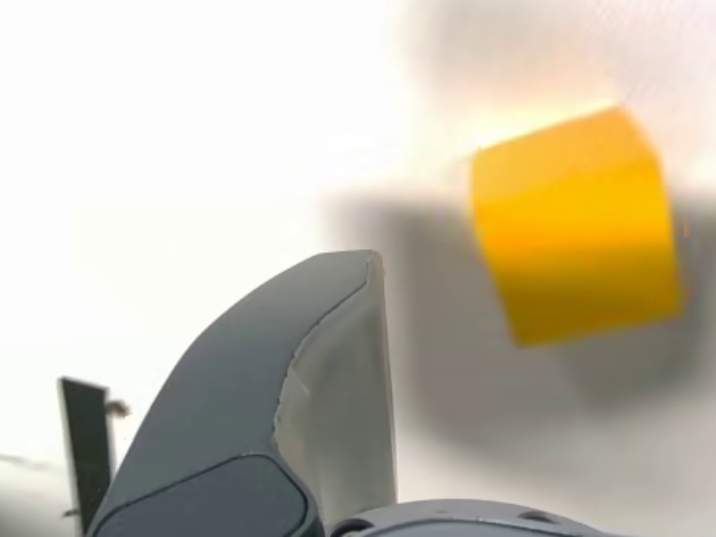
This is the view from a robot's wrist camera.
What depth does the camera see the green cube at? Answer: Can't see any green cube
